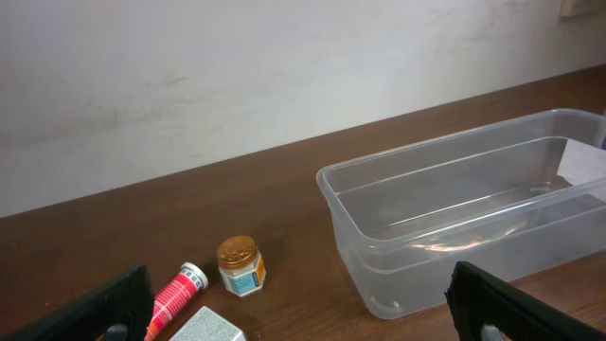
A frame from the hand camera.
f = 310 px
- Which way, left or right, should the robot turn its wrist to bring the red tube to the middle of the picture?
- Left
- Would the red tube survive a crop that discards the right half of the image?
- Yes
